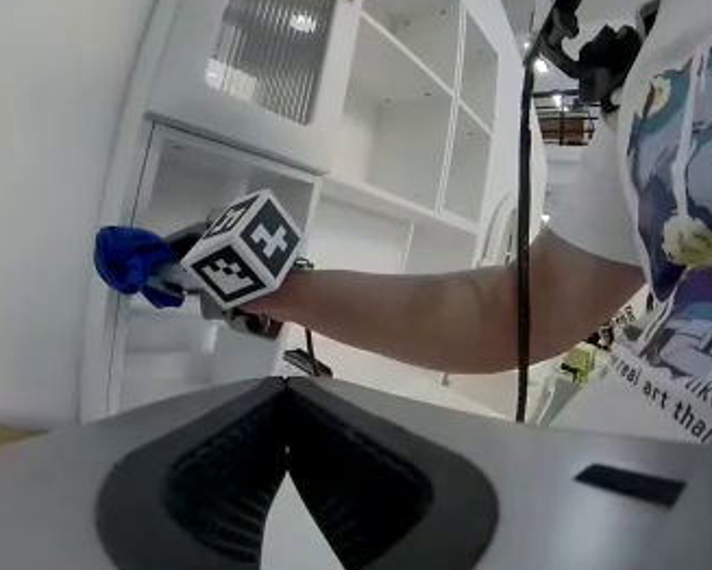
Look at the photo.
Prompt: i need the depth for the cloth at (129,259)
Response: I'd estimate 11.4 inches.

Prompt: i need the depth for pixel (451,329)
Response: I'd estimate 12.5 inches.

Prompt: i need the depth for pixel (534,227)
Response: I'd estimate 93.4 inches.

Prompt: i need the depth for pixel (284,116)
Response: I'd estimate 16.6 inches.

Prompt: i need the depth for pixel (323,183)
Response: I'd estimate 22.1 inches.

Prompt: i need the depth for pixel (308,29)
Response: I'd estimate 15.7 inches.

